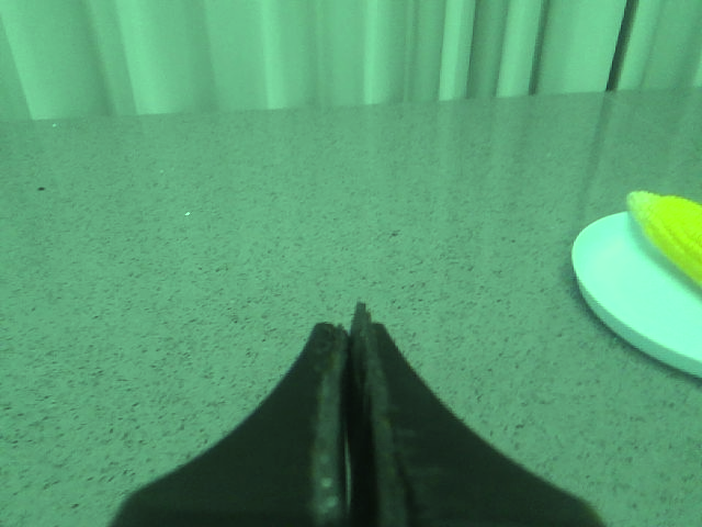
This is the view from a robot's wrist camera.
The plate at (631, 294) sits 37.7 cm from the camera.
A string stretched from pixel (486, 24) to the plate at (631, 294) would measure 48.1 cm.
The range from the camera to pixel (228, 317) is 36.6 cm.
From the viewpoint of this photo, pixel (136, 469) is 26.9 cm away.
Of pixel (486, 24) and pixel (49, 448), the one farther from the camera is pixel (486, 24).
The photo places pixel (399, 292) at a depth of 38.8 cm.
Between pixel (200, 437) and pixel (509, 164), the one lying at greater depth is pixel (509, 164).
